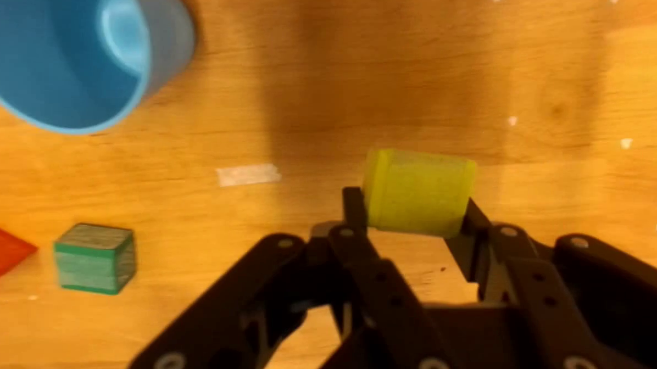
Find a yellow block and give the pixel. Not visible? Then just say "None".
<422, 195>
Locate the cup with one point. Not visible? Then just say "None".
<76, 61>
What's the depth to pixel <361, 274>? I need it in inches. Roughly is fine. Spell it out.
Four inches.
Identify the one closer to the camera: pixel <222, 15> or pixel <367, 303>.
Pixel <367, 303>.
